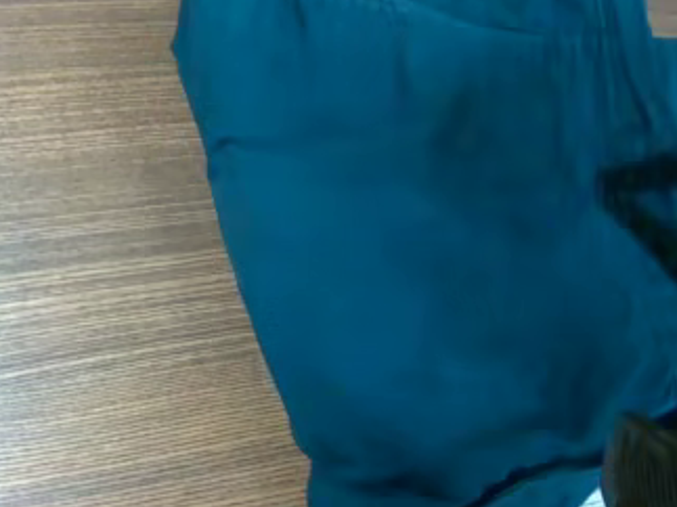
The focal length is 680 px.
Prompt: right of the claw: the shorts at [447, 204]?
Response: Yes.

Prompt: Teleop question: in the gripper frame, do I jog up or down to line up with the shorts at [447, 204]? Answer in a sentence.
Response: To aim directly at the shorts at [447, 204], the end effector must shift, in its own frame, down.

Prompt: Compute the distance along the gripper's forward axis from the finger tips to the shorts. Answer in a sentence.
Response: The forward distance from the fingertips along the approach axis to the shorts is 0.218 metres.

